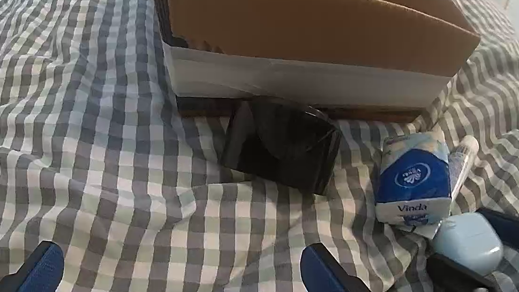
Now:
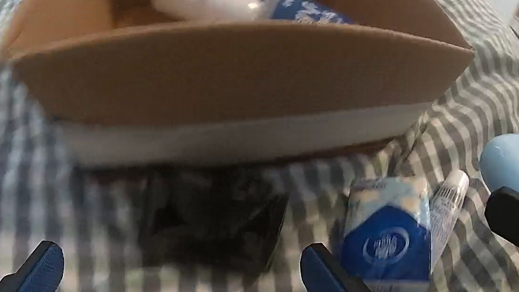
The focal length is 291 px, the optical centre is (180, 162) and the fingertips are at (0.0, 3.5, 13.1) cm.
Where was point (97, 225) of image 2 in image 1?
[183, 147]
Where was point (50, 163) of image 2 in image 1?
[143, 95]
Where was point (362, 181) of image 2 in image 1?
[394, 137]
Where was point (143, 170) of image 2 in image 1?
[229, 100]
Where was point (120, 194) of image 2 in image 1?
[202, 126]
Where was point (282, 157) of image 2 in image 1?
[334, 106]
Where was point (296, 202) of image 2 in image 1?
[345, 149]
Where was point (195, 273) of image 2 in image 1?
[265, 191]
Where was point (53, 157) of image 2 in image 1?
[147, 90]
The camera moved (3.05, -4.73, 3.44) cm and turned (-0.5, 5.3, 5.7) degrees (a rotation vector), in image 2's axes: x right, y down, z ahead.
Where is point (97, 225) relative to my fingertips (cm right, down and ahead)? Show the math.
Same point in image 1: (183, 147)
Lens distortion: small
Corrected for the turn = (183, 147) rotated by (0.5, -5.3, -5.7) degrees = (154, 146)
Parallax in y = 146 - 225 = -79 px
Pixels from centre = 146 - 162 = -16 px
Depth = (focal length · move down - pixels from centre · move ahead) / parallax = (291 · (-4.73) - (-16) · 3.44) / (-79) = (-1376.43 - (-55.04)) / (-79) = -1321.39 / (-79) = 16.7 cm
Right of the camera ≈ -5.0 cm
Down from the camera ≈ 3.8 cm
From the fingertips = (right, down, depth) - fingertips = (-5.0, 3.8, 16.7) - (0.0, 3.5, 13.1) = (-5.0, 0.3, 3.6) cm
Between the fingers? no
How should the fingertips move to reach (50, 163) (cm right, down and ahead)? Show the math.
Same point in image 1: (143, 95)
Lens distortion: small
Corrected for the turn = (143, 95) rotated by (0.5, -5.3, -5.7) degrees = (108, 97)
Parallax in y = 97 - 163 = -66 px
Pixels from centre = 97 - 162 = -65 px
Depth = (focal length · move down - pixels from centre · move ahead) / parallax = (291 · (-4.73) - (-65) · 3.44) / (-66) = (-1376.43 - (-223.6)) / (-66) = -1152.83 / (-66) = 17.5 cm
Right of the camera ≈ -8.5 cm
Down from the camera ≈ 0.1 cm
From the fingertips = (right, down, depth) - fingertips = (-8.5, 0.1, 17.5) - (0.0, 3.5, 13.1) = (-8.5, -3.4, 4.4) cm
Between the fingers? no
